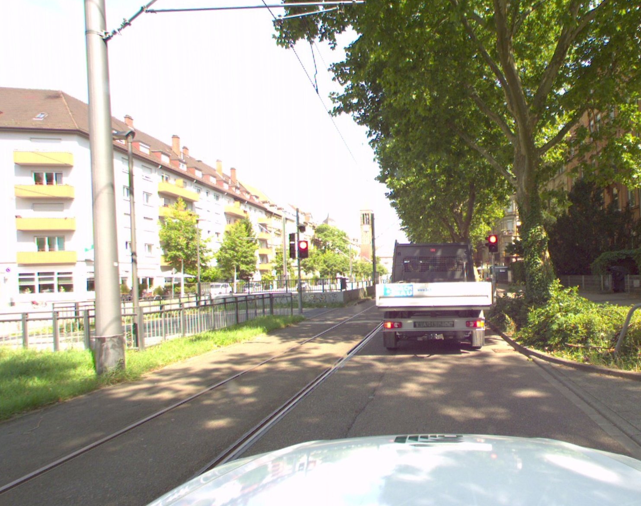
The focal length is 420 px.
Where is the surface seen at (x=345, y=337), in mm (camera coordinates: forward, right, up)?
(10616, 715, -2111)

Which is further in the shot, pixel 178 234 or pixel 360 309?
pixel 178 234

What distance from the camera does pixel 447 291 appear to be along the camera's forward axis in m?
7.24

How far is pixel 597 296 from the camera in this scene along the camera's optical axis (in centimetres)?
1807

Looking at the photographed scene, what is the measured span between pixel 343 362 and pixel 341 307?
1396cm

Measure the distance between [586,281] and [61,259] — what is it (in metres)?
43.7

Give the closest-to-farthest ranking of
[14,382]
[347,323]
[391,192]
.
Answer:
[14,382]
[347,323]
[391,192]

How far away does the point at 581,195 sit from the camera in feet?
82.0

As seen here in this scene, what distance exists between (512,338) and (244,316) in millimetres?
8733

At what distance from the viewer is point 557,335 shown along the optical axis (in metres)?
6.75

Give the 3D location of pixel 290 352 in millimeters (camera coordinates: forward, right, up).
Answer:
(8940, -516, -2041)

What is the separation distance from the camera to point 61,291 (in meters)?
44.3

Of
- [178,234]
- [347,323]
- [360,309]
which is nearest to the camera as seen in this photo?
[347,323]

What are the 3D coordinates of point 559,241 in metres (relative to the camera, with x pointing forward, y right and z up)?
(25.62, 16.21, 0.86)

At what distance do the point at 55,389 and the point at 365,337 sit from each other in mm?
5969

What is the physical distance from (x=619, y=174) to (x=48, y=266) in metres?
46.1

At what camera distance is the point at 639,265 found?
51.9ft

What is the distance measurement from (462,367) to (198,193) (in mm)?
62094

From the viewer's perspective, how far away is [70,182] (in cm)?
4456

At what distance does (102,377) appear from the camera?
7145 mm

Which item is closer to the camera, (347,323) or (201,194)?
(347,323)

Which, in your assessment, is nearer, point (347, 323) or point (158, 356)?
point (158, 356)

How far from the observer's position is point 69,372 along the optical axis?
784 centimetres
